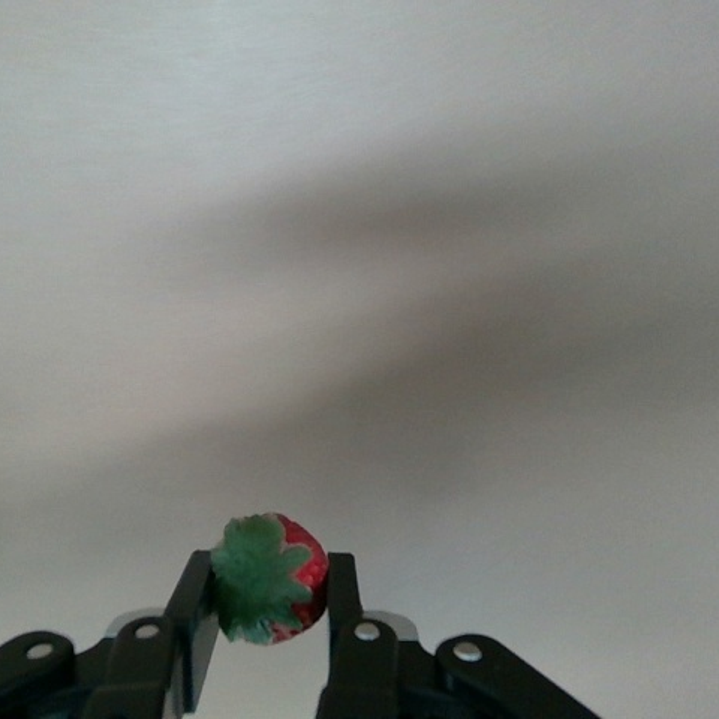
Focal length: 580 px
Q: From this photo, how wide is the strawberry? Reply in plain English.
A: Something like 2.8cm.
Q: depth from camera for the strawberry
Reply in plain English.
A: 14.0cm.
